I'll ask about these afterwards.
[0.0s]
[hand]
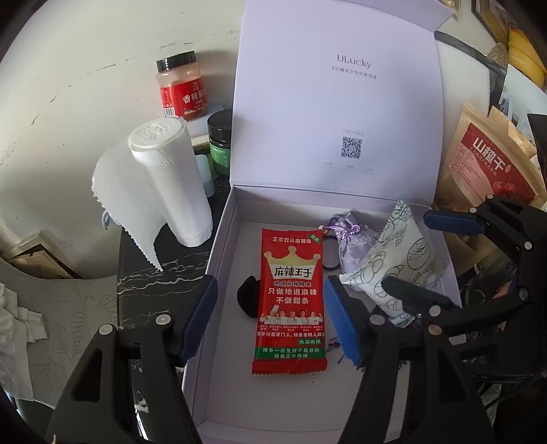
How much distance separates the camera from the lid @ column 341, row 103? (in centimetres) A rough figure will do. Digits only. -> 17
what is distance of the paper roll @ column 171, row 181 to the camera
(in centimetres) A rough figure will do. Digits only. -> 15
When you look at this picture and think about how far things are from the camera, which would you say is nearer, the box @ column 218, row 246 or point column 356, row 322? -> point column 356, row 322
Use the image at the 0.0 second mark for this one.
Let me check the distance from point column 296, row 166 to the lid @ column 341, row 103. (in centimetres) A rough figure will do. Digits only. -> 8
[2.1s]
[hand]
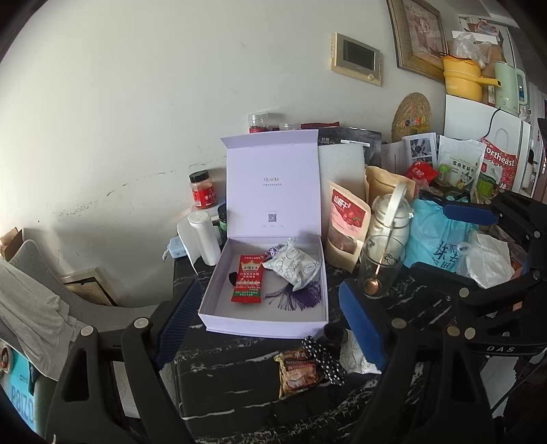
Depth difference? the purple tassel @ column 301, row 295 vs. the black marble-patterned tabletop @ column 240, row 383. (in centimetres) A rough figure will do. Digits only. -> 14
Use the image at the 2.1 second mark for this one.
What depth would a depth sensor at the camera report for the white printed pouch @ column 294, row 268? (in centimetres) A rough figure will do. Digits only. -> 41
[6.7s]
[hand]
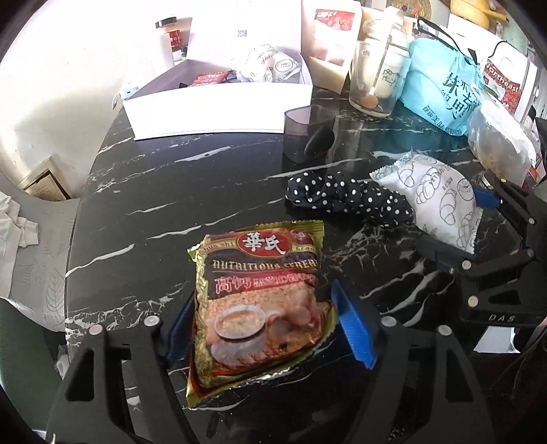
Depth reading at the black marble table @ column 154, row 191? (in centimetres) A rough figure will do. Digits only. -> 17
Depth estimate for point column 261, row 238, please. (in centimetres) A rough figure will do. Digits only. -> 11
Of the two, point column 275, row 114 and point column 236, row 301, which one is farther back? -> point column 275, row 114
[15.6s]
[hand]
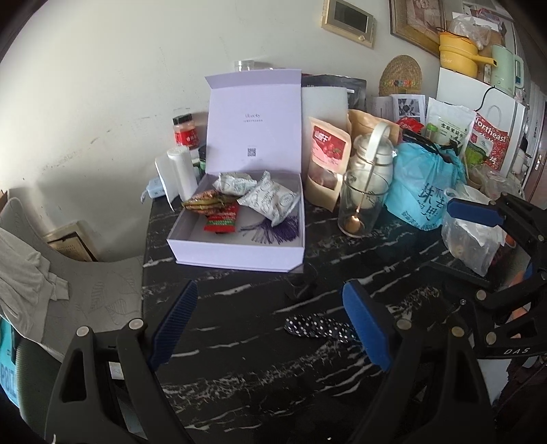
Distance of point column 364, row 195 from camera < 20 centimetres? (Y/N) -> N
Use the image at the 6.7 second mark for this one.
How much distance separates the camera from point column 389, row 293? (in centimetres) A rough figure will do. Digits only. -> 12
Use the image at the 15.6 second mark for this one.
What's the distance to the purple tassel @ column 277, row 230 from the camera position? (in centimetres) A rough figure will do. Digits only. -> 41
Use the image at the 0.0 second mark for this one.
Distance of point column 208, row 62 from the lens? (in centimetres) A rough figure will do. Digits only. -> 26
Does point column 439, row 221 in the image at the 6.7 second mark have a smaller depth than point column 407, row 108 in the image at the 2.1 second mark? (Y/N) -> Y
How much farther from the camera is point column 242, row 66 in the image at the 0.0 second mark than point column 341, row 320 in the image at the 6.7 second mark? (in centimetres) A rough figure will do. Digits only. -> 7
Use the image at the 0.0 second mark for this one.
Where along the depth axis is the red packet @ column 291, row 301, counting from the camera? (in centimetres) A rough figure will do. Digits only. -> 17
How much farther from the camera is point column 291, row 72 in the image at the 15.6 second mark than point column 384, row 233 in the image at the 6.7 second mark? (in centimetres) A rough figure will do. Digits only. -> 24
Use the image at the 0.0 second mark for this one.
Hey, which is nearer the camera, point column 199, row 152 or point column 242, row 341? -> point column 242, row 341
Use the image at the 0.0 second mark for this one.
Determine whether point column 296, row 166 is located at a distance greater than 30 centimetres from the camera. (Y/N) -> N
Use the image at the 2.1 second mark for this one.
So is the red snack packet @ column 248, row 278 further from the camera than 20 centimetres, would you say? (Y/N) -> Y
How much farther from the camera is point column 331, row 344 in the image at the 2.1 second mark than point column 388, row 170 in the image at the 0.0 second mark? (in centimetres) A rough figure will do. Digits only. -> 9
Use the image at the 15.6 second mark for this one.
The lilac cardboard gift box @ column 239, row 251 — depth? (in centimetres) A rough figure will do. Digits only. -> 32
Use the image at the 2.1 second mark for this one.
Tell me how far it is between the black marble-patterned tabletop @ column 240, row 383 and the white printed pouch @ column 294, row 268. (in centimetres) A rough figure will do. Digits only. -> 24
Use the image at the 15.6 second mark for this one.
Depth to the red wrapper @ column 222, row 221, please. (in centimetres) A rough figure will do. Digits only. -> 40
